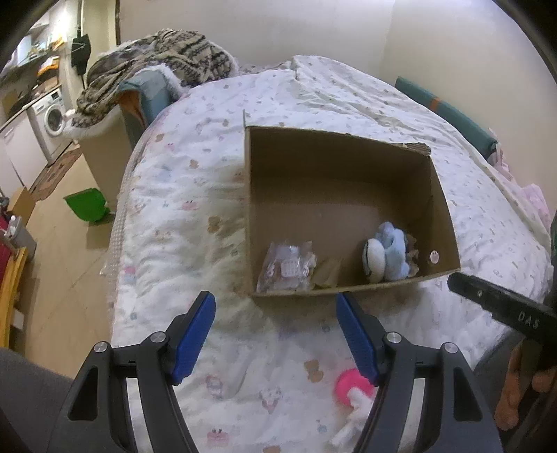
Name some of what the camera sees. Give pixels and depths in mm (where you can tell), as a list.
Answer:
- small bagged toy [287, 268]: 247 mm
- open cardboard box [352, 146]: 258 mm
- white patterned quilt [195, 216]: 316 mm
- washing machine [49, 115]
- patterned blanket [164, 52]
- light blue plush toy [392, 251]: 233 mm

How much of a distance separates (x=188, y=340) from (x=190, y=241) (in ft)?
0.78

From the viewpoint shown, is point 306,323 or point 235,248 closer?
point 306,323

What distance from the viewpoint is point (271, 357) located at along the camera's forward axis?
8.46 inches

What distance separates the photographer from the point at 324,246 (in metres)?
0.30

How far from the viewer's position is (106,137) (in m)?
0.50

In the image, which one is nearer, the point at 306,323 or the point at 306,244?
the point at 306,323

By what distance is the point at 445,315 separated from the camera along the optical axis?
24.1 centimetres

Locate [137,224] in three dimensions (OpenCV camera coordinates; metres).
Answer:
(-0.214, -0.019, 0.283)

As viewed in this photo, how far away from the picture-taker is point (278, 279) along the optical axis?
0.807 ft

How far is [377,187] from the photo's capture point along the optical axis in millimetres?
349

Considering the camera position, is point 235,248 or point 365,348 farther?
point 235,248

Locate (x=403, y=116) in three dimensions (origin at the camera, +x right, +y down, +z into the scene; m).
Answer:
(0.650, -0.615, 0.829)

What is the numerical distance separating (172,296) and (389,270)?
27.0 cm

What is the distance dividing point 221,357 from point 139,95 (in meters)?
0.53

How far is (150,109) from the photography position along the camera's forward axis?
382 mm

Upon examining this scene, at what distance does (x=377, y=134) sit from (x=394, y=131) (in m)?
0.16

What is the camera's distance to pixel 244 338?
0.729ft
